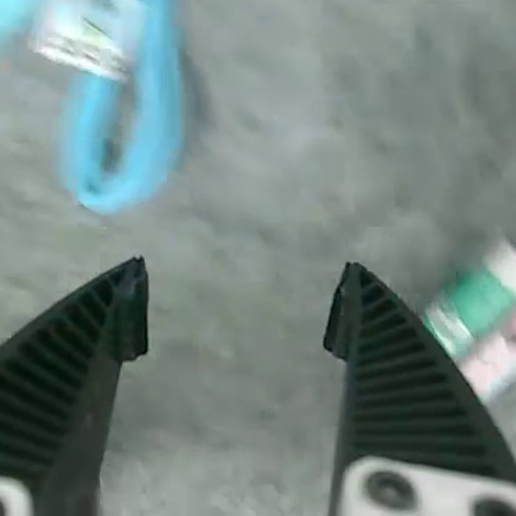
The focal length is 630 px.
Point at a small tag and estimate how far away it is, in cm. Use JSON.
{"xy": [92, 21], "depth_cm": 21.7}
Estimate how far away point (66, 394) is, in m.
0.096
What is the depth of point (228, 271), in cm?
25.3
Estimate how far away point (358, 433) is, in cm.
8.6
